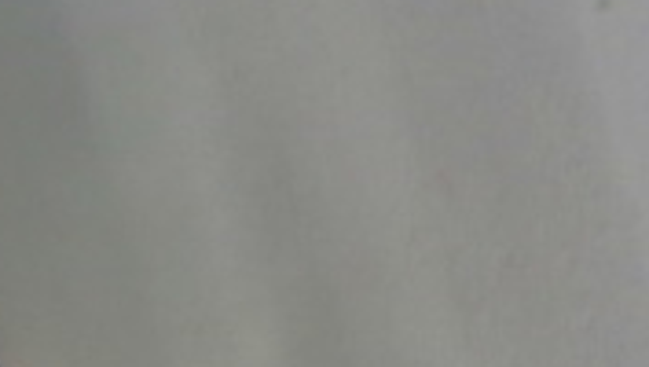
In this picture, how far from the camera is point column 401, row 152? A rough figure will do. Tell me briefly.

That's 262 mm.

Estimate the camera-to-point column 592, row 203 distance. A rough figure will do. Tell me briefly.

Approximately 266 mm.

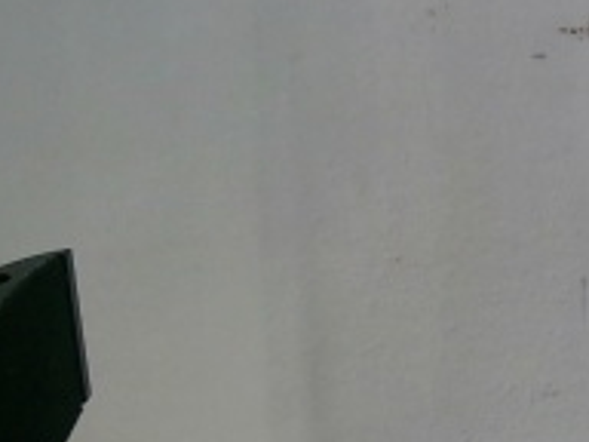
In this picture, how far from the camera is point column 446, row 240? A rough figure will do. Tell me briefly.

That's 242 mm.

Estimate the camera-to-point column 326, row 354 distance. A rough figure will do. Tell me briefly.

Approximately 246 mm.

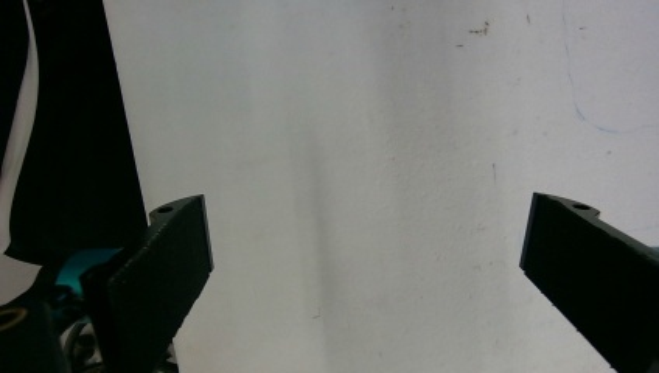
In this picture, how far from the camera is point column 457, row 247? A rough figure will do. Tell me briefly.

That's 235 mm.

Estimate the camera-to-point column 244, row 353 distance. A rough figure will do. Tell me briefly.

Approximately 232 mm.

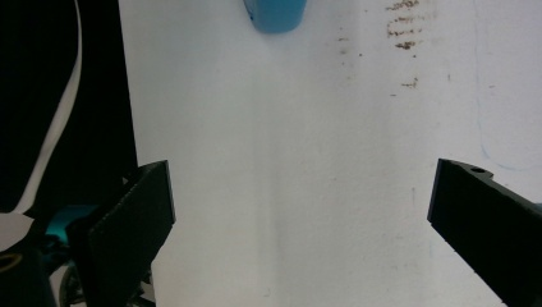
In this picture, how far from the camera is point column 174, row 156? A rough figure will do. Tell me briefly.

That's 239 mm.

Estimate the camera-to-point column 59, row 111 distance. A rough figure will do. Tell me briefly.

Approximately 242 mm.

